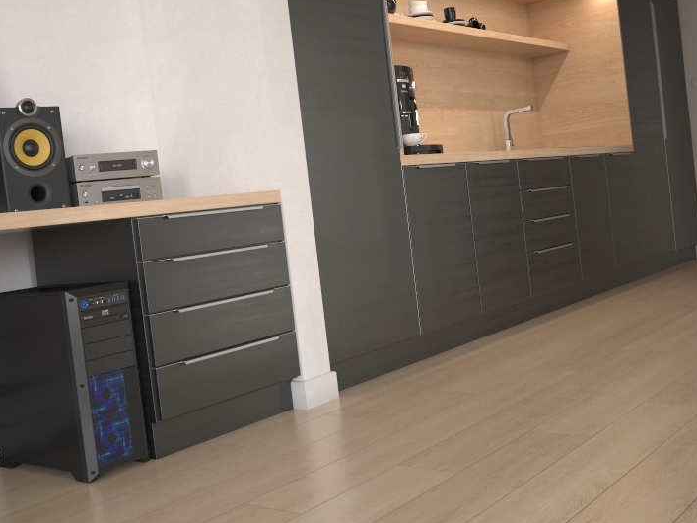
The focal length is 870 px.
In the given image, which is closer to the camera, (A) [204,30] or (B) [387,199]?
(A) [204,30]

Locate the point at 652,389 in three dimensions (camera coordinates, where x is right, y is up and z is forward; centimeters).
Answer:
(93, -39, 276)

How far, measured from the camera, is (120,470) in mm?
2458

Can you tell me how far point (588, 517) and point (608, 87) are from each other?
14.3 feet

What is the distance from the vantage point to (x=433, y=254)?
12.1 feet

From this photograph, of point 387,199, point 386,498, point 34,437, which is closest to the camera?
point 386,498

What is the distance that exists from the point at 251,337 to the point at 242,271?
216 mm

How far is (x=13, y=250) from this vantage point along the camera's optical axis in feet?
9.17

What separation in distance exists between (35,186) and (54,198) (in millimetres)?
65

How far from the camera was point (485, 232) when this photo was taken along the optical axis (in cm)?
405

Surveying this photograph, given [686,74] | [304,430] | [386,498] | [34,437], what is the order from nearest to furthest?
[386,498] → [34,437] → [304,430] → [686,74]

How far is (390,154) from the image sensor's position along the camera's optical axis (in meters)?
3.48

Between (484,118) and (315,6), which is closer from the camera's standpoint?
(315,6)

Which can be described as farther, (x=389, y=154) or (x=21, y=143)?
(x=389, y=154)

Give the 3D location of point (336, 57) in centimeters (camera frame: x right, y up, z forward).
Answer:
(-4, 76, 324)

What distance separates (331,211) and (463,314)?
3.22 feet

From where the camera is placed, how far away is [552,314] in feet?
15.0

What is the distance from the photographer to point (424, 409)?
281 centimetres

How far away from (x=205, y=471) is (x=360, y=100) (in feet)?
5.23

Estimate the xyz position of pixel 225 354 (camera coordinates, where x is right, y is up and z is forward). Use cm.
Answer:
(-38, -29, 271)

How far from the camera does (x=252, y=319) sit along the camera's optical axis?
2815 millimetres

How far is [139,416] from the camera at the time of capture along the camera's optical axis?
247 cm

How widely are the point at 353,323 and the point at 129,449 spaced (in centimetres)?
105
